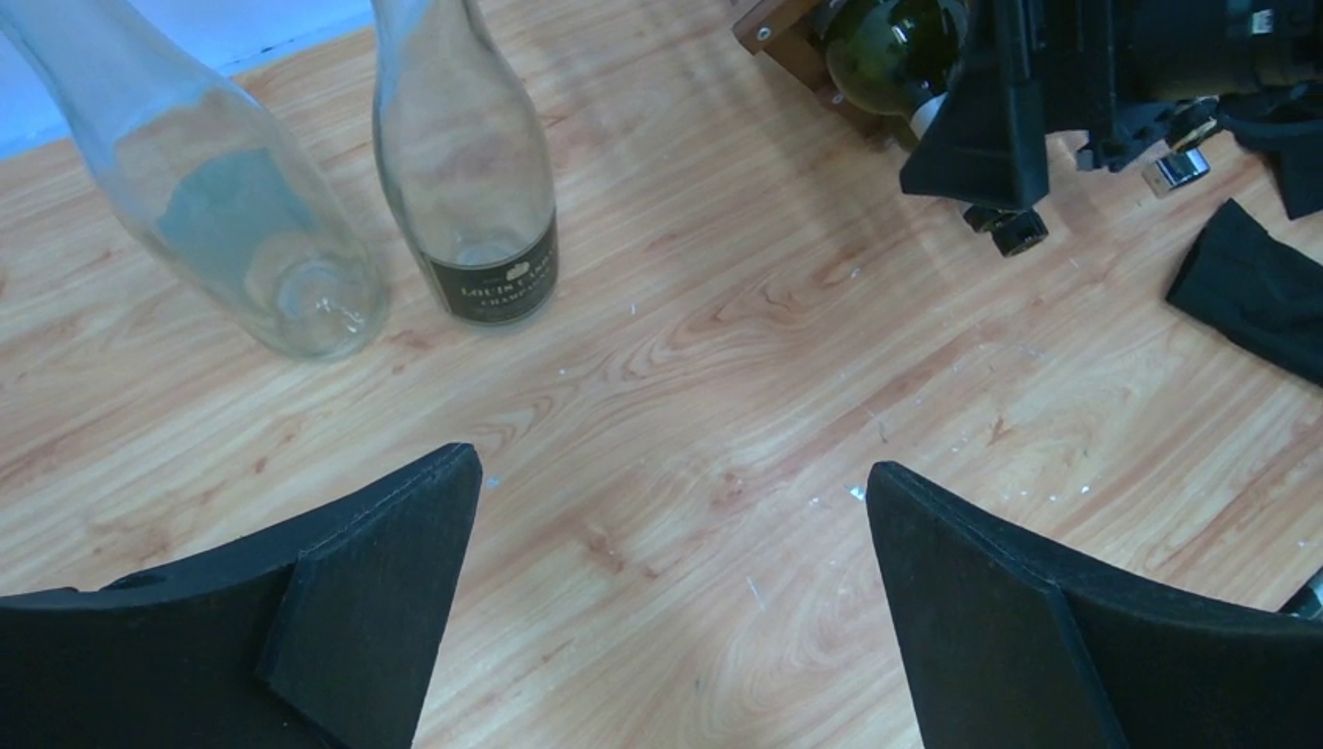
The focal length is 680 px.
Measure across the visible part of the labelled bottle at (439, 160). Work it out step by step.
True size ≈ 7.6 cm
Endpoints: (377, 168), (546, 149)
Apparent size = √((546 − 377)² + (168 − 149)²) = 170 px
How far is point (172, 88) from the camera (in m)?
0.240
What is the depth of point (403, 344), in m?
0.431
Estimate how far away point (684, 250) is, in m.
0.477
